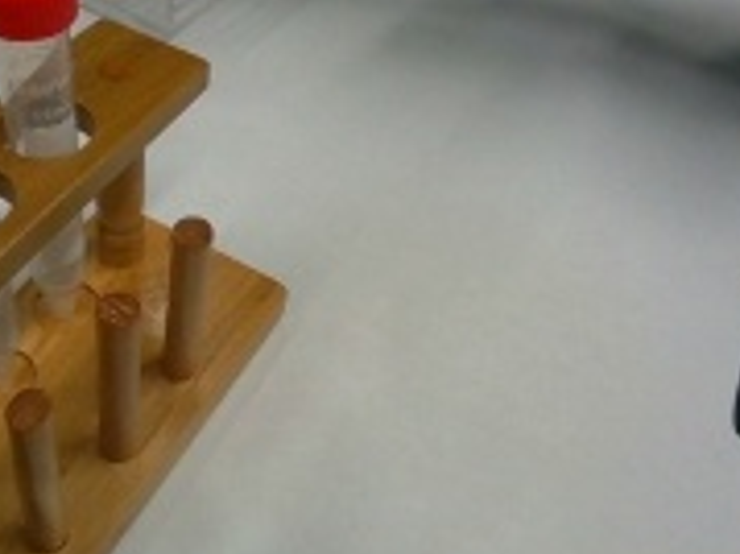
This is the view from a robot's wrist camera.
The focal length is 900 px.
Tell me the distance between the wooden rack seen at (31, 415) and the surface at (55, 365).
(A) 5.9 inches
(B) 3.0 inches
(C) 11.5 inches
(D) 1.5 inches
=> (B) 3.0 inches
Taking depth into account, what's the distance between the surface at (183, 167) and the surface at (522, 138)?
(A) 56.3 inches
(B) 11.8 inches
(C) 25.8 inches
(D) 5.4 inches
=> (D) 5.4 inches
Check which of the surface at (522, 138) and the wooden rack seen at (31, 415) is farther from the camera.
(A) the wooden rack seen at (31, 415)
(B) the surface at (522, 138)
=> (B) the surface at (522, 138)
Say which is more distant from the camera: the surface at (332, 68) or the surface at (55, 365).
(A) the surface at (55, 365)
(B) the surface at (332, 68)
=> (B) the surface at (332, 68)
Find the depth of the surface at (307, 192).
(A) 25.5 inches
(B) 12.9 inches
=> (B) 12.9 inches
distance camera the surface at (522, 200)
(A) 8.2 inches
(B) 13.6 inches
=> (B) 13.6 inches
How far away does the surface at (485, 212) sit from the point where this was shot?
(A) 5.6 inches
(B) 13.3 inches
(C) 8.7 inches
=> (B) 13.3 inches
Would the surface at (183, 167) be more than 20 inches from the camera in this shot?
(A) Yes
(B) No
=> (B) No
